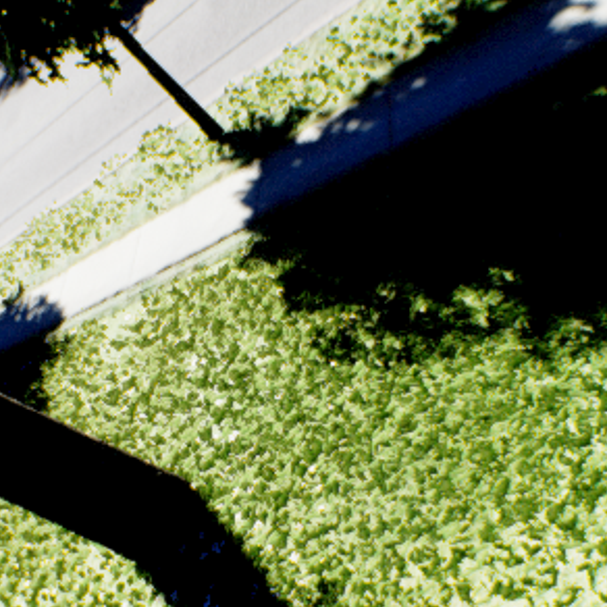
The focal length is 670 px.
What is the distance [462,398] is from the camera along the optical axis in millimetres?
4708

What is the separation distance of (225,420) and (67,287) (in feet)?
17.6

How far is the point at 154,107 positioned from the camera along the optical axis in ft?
40.2

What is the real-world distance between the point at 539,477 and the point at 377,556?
3.66 ft

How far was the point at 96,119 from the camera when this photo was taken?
1385 cm

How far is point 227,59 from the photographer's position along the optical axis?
37.2 feet

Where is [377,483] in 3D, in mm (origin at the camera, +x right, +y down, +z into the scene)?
(505, 1291, 4654)

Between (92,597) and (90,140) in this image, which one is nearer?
(92,597)

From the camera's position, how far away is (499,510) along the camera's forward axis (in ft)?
13.2

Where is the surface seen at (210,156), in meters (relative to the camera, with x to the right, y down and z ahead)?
(-1.35, -1.99, 9.64)

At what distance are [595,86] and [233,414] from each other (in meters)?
4.12

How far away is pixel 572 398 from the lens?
434 cm

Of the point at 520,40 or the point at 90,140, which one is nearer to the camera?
the point at 520,40

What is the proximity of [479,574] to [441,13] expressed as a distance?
20.8 ft

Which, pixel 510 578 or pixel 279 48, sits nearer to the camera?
pixel 510 578

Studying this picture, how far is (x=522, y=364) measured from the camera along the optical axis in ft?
15.5

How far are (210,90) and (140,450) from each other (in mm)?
6612

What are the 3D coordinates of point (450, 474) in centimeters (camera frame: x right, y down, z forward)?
(93, 113, 433)

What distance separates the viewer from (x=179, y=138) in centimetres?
1062

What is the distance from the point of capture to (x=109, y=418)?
7.40 meters

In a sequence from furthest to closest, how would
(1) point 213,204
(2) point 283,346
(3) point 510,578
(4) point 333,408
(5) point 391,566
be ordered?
1. (1) point 213,204
2. (2) point 283,346
3. (4) point 333,408
4. (5) point 391,566
5. (3) point 510,578

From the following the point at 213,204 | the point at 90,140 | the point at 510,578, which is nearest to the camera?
the point at 510,578

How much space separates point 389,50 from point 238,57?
3613mm
